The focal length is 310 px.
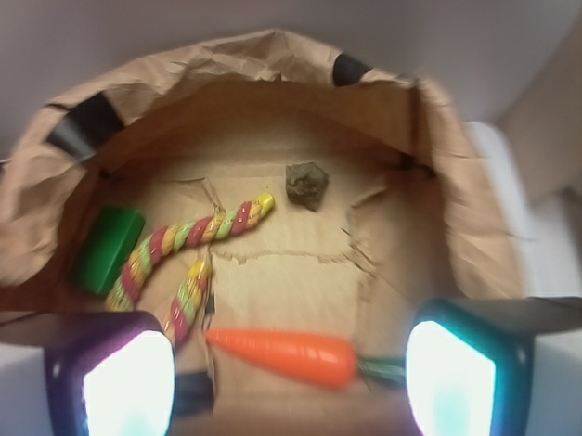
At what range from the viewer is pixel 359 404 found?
0.612 feet

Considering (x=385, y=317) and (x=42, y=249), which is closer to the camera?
(x=42, y=249)

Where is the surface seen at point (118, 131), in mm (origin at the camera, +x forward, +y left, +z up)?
(160, 94, 48)

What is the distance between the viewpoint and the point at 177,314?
0.194 meters

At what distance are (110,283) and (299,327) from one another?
0.133 m

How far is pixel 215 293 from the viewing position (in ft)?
0.702

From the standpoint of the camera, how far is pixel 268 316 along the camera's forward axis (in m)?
0.208

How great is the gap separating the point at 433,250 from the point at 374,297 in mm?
55

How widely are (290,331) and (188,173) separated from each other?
5.72 inches

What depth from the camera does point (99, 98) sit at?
14.9 cm

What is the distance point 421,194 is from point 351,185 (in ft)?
0.171

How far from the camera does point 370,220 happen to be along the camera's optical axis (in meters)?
0.233

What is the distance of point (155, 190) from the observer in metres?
0.239

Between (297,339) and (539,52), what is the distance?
0.868ft

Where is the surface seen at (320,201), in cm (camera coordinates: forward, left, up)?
(23.8, -2.3, 1.3)

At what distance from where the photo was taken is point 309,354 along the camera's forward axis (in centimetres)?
18.8

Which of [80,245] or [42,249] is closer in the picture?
[42,249]

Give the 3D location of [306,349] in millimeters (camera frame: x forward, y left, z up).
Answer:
(189, -10, -82)

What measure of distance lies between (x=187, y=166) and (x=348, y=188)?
0.131 meters

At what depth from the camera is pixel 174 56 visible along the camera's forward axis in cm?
16.5
